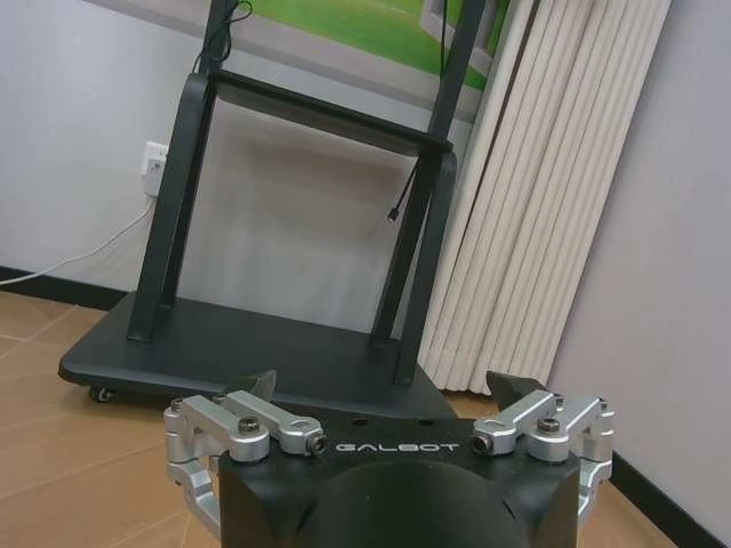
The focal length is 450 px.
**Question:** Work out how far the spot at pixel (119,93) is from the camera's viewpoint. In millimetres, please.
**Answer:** 1006 millimetres

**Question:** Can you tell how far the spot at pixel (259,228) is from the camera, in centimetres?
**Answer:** 111.6 centimetres

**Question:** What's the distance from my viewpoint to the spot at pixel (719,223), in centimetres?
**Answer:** 84.7 centimetres

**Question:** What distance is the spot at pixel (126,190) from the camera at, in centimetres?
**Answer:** 105.3 centimetres

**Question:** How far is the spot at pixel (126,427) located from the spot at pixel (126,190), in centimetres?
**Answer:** 59.6 centimetres

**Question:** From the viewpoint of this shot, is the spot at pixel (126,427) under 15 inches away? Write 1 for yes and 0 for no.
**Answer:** 0

